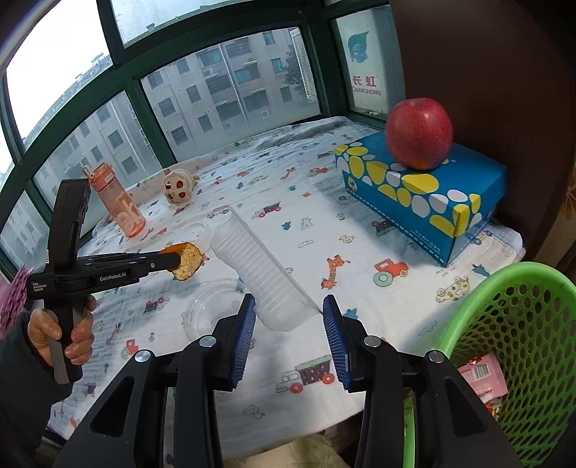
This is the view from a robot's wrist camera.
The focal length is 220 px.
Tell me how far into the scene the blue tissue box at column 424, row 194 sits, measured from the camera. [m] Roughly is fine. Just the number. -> 0.19
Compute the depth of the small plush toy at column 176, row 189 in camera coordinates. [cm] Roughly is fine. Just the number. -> 49
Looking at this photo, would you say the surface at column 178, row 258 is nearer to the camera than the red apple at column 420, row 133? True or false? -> false
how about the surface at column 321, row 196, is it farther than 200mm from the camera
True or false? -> true
